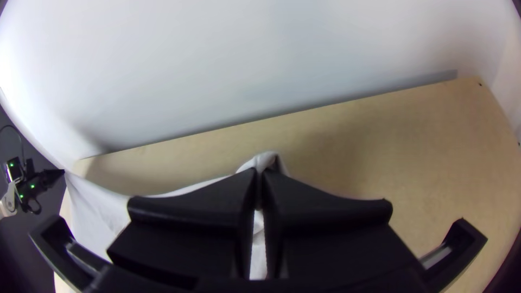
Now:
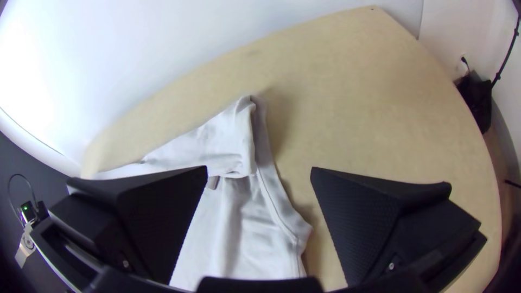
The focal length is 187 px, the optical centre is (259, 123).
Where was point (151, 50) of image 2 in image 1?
[134, 82]
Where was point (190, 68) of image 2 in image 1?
[196, 119]
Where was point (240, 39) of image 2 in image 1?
[288, 92]
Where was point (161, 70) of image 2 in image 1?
[152, 113]
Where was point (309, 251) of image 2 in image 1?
out of view
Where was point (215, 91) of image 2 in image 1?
hidden
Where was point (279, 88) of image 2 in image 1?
hidden
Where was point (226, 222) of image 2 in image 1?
out of view
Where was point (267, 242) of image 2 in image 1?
out of view
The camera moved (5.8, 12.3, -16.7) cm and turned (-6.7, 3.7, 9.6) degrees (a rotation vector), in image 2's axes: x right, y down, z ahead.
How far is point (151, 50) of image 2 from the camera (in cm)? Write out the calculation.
Match in image 1: (134, 82)
Lens distortion: too large to triangulate
Depth by eye ≈ 36.7 cm
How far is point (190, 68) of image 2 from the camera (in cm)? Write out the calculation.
Match in image 1: (196, 119)
Lens distortion: too large to triangulate
Depth by eye ≈ 44.1 cm
